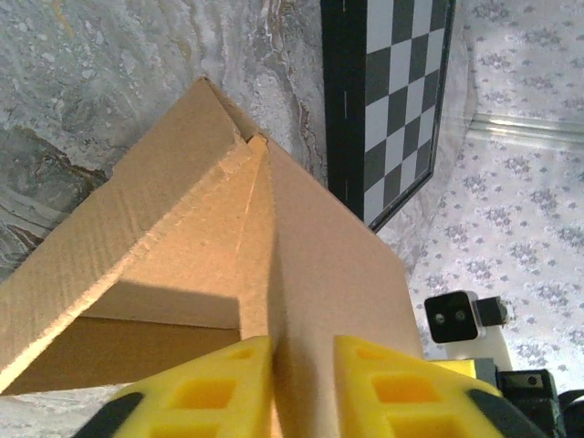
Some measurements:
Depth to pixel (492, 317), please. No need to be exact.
29 centimetres
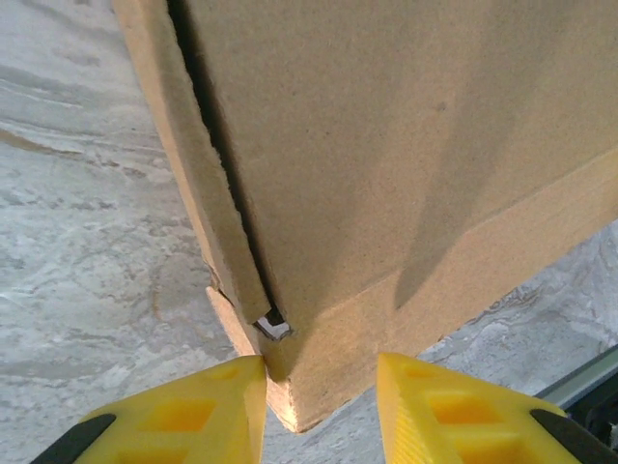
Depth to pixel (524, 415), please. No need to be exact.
6 centimetres
